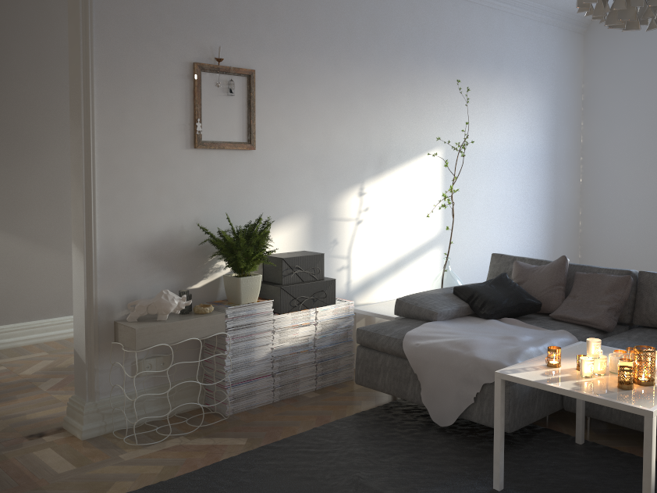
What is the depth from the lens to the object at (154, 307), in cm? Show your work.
Edge pixels: (126, 318), (186, 297)
Actual size parallel to the image plane ~ 32.0 cm
Size in the image = sqrt((186 - 126)**2 + (318 - 297)**2) = 64 px
Focal length ~ 690 px
Depth = focal length * actual size / size in the image = 690 * 32.0 / 64 = 345.0 cm
